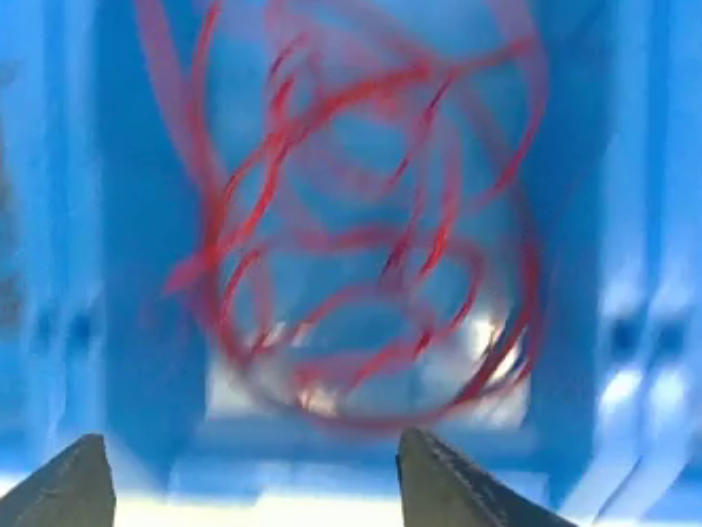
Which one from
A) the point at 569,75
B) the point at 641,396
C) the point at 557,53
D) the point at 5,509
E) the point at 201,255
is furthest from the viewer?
the point at 201,255

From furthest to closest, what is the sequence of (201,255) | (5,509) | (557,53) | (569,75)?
(201,255) > (557,53) > (569,75) > (5,509)

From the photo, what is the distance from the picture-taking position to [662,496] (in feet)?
0.845

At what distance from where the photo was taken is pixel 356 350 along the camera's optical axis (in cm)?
31.8

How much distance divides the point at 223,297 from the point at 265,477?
0.078 meters

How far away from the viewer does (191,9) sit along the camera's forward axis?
0.302 metres

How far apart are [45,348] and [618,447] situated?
15.3 centimetres

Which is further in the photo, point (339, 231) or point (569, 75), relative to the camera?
point (339, 231)

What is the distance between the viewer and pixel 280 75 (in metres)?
0.320

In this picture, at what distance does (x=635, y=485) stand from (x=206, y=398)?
162mm

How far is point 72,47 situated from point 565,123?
0.470ft

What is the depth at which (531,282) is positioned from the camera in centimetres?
29.9

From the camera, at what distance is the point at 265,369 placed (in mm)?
319

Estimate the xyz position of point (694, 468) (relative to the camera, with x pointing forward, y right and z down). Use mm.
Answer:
(270, 109, 66)

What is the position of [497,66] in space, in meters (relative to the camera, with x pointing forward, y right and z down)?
(0.314, 0.052, -0.070)

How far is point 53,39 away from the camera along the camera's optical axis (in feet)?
0.727

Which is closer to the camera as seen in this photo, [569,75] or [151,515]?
[569,75]

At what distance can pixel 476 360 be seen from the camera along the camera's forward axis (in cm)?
31.2

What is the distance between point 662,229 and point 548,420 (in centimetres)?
8.7

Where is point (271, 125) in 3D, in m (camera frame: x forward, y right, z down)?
(0.321, -0.031, -0.052)

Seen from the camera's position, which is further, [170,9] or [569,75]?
[170,9]

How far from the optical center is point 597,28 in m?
0.223

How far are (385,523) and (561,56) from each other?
0.182 m
